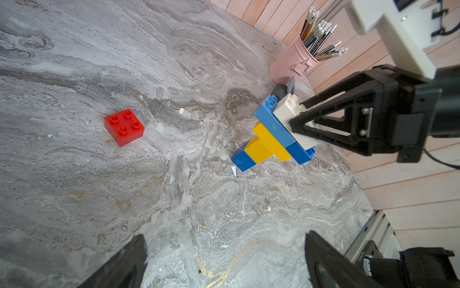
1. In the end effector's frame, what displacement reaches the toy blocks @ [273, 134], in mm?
Right 63 mm / up 7 mm / forward 131 mm
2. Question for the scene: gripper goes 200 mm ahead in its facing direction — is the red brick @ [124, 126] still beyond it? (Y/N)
N
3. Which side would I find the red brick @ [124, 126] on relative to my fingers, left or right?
Left
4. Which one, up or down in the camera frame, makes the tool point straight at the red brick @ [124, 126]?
Up
